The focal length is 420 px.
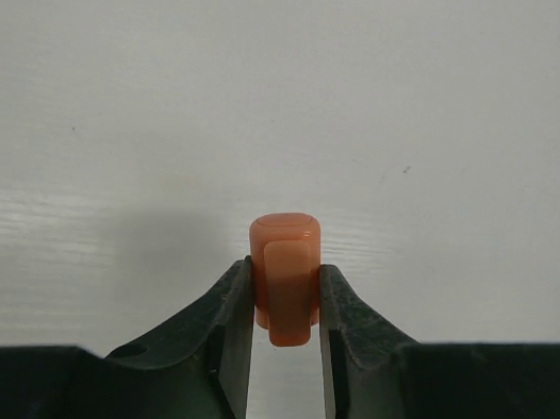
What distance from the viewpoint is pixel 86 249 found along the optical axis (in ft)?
0.671

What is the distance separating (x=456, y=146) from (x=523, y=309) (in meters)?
0.127

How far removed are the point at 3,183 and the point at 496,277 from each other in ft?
0.962

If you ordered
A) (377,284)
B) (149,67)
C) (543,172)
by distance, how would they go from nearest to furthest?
(149,67) → (377,284) → (543,172)

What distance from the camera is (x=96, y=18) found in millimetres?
213

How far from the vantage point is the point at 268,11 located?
24.0cm

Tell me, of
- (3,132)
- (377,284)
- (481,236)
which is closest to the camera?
(3,132)

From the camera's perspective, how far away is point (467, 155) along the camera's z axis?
0.276m

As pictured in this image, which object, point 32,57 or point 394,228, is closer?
point 32,57

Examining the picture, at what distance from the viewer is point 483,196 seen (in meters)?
0.278

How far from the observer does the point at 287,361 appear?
230 mm

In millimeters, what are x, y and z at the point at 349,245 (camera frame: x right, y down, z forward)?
(42, 21, 246)

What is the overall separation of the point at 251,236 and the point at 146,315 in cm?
10.4

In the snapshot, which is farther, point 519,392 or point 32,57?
point 32,57

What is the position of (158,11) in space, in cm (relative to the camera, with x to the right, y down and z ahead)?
(-6.3, -10.3, 22.2)

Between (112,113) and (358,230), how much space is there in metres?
0.147

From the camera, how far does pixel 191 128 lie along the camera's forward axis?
0.732 feet

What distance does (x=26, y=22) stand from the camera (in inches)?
8.04

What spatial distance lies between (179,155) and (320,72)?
3.81 inches

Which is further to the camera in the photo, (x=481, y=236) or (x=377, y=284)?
(x=481, y=236)

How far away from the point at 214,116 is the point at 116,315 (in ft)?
0.371

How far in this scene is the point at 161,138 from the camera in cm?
21.8

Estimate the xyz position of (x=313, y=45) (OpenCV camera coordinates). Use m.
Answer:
(0.020, -0.097, 0.247)
